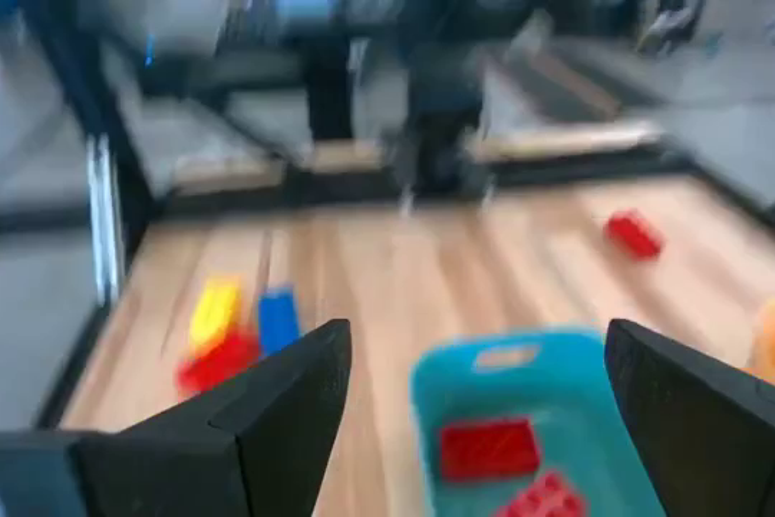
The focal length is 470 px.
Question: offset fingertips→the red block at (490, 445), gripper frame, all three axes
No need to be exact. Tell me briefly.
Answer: Approximately 1 in right, 7 in down and 6 in forward.

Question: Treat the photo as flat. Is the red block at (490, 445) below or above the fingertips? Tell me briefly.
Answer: In the photo, the red block at (490, 445) is below the fingertips.

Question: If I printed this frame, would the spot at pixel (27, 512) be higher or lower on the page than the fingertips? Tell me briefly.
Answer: The spot at pixel (27, 512) is lower in the frame.

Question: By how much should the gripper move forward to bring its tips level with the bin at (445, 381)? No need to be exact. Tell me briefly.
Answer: It's 7 in.

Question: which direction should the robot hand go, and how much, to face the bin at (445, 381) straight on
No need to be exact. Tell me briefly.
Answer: Move 0 in left and 5 in down to align with the bin at (445, 381).

